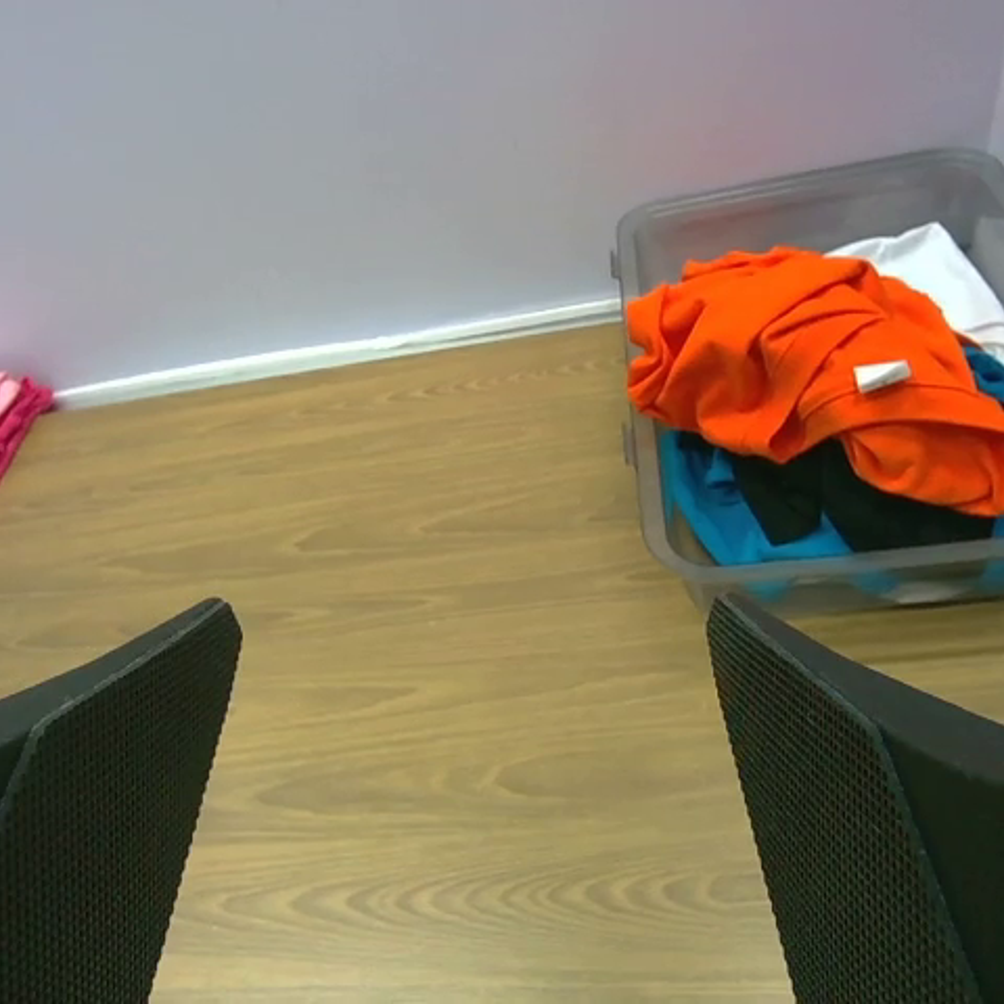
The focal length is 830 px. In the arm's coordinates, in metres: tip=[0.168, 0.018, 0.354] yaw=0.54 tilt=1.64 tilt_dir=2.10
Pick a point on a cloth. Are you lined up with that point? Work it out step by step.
Cloth: at (756, 344)
Going straight down, the gripper lands: below the picture
Offset right in the picture ≈ 0.116 m
Offset up in the picture ≈ 0.310 m
Picture right, in the arm's axes = (cos(yaw), sin(yaw)) = (cos(0.54), sin(0.54)) = (0.858, 0.514)
Picture up, in the arm's axes = (-sin(yaw), cos(yaw)) = (-0.514, 0.858)
Move = offset right · picture right + offset up · picture up = 0.116 · (0.858, 0.514) + 0.310 · (-0.514, 0.858) = (-0.060, 0.326) m
Goal = tip + move = (0.168, 0.018) + (-0.060, 0.326) = (0.108, 0.344) m
Length of the move = √((-0.060)² + 0.326²) = 0.331 m
Lined up (within 0.02 m)? 0.331 ≥ 0.02, so no
